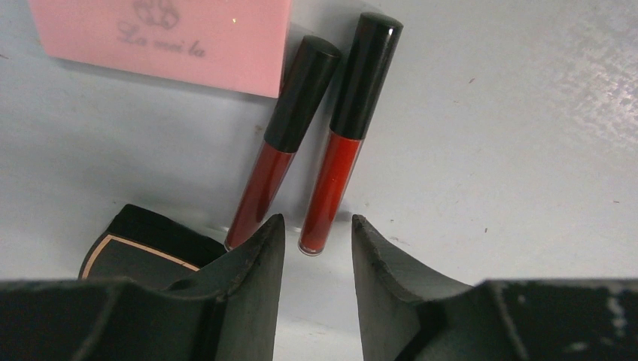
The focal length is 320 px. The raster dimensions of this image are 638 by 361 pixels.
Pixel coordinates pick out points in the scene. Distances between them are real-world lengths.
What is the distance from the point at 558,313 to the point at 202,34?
4.15 inches

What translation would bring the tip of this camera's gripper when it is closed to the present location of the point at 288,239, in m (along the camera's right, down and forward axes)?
(-0.015, 0.012, 0.015)

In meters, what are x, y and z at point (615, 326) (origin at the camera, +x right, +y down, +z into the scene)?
(0.029, 0.014, 0.032)

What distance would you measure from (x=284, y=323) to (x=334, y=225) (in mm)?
99

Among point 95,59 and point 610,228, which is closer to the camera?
point 95,59

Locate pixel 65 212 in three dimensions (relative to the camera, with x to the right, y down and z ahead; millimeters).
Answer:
(-124, 15, 156)

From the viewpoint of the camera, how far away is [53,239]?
0.553 feet

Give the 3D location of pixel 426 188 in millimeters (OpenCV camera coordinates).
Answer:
(47, 3, 142)

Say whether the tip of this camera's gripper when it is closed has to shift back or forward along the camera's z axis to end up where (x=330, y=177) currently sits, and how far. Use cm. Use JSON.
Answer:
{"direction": "back", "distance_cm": 2.5}

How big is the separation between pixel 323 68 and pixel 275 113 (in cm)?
2.4

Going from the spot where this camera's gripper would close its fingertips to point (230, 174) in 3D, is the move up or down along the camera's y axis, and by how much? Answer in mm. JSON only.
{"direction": "up", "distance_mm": 21}

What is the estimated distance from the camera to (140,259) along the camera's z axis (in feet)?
0.49

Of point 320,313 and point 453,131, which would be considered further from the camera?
point 320,313

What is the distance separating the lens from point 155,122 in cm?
12.6

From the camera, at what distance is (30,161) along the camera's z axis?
13.8 centimetres

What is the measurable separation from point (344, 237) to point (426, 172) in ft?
0.17

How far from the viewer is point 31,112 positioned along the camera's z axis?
0.12 metres

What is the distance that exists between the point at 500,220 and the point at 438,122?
66mm

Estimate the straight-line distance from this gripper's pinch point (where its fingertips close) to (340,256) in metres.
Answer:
0.03

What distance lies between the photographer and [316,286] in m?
0.19

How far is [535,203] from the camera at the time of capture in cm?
14.6

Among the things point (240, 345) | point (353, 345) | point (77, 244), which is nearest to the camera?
point (240, 345)

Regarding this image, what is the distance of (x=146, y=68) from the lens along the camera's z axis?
0.10 meters

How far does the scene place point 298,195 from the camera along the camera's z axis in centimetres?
14.6

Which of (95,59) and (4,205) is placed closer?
(95,59)

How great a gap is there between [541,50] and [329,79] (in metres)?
0.07

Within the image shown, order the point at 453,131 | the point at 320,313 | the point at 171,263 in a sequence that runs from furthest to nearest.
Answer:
1. the point at 320,313
2. the point at 171,263
3. the point at 453,131
